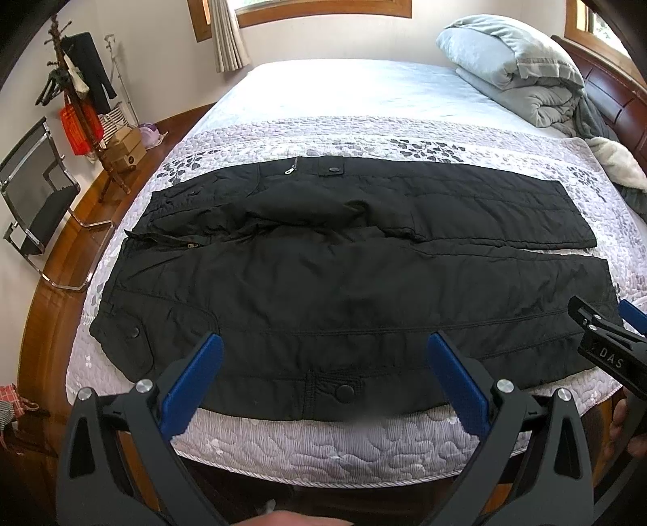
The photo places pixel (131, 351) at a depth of nine inches.
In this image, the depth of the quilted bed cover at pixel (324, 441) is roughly eight inches.
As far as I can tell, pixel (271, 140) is twenty inches from the camera.
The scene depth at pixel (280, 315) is eleven inches.
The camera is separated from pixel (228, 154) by twenty inches.
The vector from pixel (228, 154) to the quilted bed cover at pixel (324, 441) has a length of twenty-two inches.
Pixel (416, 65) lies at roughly forty inches from the camera.
